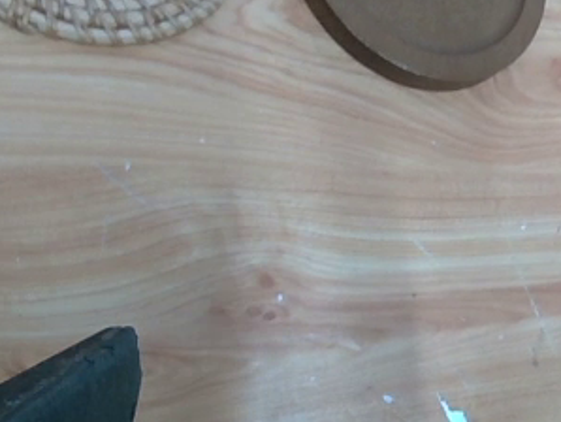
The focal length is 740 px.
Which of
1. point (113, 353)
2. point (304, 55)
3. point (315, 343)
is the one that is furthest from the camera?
point (304, 55)

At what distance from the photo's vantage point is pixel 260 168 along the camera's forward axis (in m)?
0.249

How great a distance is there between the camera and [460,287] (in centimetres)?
26.5

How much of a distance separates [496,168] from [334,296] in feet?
0.285

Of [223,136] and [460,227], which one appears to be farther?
[460,227]

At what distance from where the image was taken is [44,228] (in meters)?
0.222

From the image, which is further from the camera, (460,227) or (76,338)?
(460,227)

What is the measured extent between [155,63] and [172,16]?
0.63 inches

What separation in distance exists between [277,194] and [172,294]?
4.9 cm

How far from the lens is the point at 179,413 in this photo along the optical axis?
0.223m

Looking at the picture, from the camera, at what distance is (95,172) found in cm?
23.0

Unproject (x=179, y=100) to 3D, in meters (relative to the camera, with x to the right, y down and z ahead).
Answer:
(-0.032, -0.035, 0.245)

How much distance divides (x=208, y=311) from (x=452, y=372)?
0.300 feet

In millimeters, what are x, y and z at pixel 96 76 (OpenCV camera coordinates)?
(-56, -41, 237)

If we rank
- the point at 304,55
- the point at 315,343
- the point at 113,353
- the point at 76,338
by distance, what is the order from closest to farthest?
the point at 113,353
the point at 76,338
the point at 315,343
the point at 304,55

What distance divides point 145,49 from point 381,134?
0.086 m

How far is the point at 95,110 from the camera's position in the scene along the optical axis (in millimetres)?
235

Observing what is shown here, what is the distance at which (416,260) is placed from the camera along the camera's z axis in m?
0.261

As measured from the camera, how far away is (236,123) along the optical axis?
0.818 feet

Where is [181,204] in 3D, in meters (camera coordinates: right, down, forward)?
(-0.031, -0.002, 0.237)

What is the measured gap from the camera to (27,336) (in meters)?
0.214

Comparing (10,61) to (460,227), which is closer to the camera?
(10,61)

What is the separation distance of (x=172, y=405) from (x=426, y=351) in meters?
0.091
